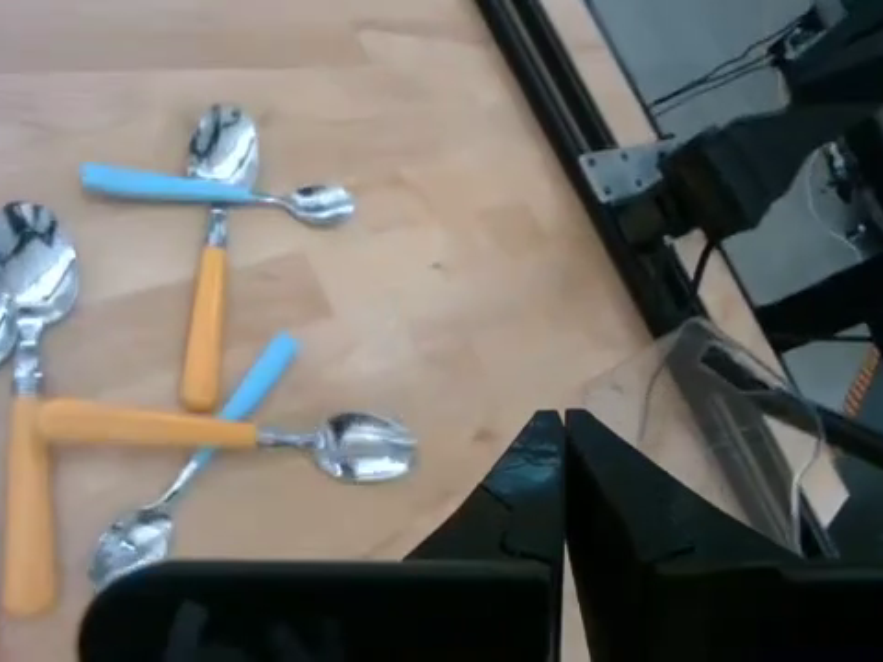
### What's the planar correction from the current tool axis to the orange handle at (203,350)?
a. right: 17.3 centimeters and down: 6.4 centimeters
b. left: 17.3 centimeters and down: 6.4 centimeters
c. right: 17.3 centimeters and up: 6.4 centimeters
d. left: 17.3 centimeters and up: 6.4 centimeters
b.

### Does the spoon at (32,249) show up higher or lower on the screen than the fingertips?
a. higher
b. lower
a.

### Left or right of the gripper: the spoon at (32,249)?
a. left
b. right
a.

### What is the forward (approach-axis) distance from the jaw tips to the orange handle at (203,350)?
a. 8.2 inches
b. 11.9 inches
a.

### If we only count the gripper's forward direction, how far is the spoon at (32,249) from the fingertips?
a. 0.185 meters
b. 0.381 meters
a.

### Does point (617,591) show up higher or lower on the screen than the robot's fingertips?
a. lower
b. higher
a.

